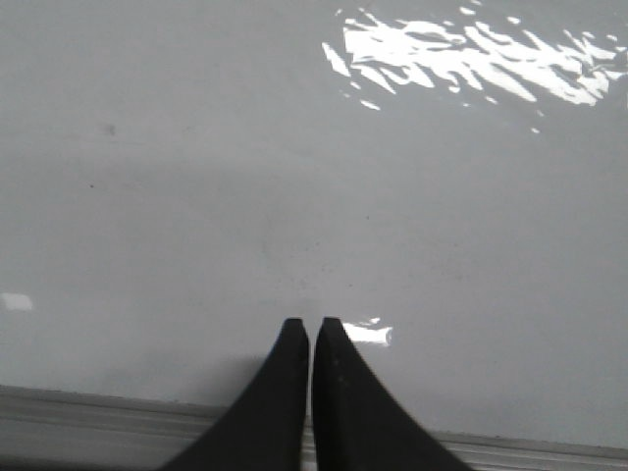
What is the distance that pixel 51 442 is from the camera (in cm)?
13.0

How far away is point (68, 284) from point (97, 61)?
7.1 cm

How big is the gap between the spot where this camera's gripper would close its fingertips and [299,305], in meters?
0.038

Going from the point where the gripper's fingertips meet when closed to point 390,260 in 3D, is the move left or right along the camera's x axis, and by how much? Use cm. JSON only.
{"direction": "right", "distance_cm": 2.5}

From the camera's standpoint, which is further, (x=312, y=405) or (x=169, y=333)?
(x=169, y=333)

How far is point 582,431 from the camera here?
0.162 m

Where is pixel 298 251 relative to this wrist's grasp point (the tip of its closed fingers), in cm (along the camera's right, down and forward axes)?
(-0.5, -2.2, 3.9)

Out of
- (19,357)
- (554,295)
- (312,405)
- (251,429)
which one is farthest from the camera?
(554,295)

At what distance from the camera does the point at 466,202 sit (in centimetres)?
16.4

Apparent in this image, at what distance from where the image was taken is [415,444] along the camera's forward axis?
67mm

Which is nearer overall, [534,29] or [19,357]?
[19,357]

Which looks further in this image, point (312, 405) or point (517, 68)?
point (517, 68)

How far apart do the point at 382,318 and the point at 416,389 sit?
0.081 ft

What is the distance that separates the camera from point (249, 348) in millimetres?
151

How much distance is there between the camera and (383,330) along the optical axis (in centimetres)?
15.6

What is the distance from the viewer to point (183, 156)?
155 mm

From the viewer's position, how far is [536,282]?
16.4 centimetres

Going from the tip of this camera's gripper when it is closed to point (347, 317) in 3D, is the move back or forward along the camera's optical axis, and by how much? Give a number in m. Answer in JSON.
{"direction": "forward", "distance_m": 0.039}

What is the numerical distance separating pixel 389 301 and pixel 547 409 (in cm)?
6.3

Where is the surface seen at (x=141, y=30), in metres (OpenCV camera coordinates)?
(-0.056, -0.060, 0.159)

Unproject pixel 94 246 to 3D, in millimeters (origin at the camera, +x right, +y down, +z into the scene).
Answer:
(-67, 9, 149)

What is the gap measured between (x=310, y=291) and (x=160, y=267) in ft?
0.156

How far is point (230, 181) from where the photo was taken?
156mm

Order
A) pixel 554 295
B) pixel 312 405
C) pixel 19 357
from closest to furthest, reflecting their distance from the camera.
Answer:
pixel 312 405
pixel 19 357
pixel 554 295

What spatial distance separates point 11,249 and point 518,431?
0.168 m

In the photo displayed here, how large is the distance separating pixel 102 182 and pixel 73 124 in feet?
0.068

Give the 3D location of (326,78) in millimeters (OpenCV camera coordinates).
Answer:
(4, -46, 163)
